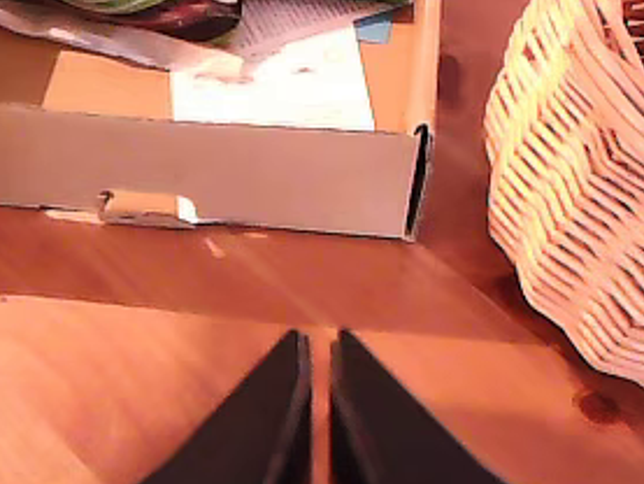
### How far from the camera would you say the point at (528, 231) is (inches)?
Depth: 13.1 in.

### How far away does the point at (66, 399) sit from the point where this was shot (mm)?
Somewhere near 354 mm.

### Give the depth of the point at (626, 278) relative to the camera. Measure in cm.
It's roughly 30.2 cm from the lens.

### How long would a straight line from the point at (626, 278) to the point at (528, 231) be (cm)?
They're about 4.0 cm apart.

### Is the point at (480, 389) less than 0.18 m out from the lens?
No

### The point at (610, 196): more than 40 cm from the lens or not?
No

